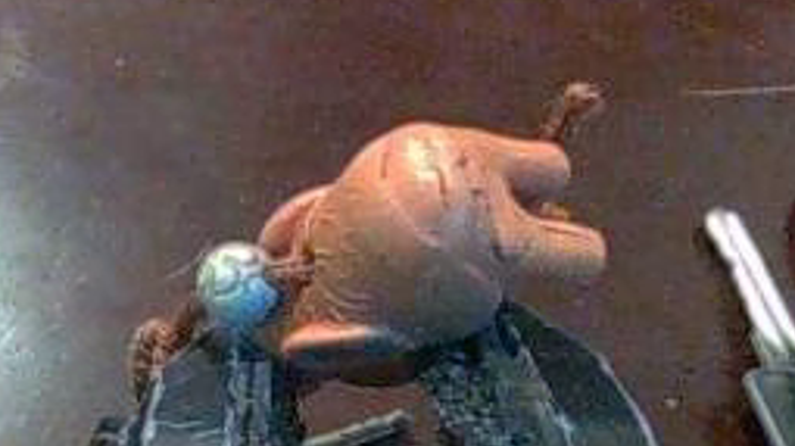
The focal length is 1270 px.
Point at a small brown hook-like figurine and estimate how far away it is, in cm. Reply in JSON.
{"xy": [397, 257], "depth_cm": 8.8}
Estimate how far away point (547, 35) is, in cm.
22.7
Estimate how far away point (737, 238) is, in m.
0.20
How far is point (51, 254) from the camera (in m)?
0.19
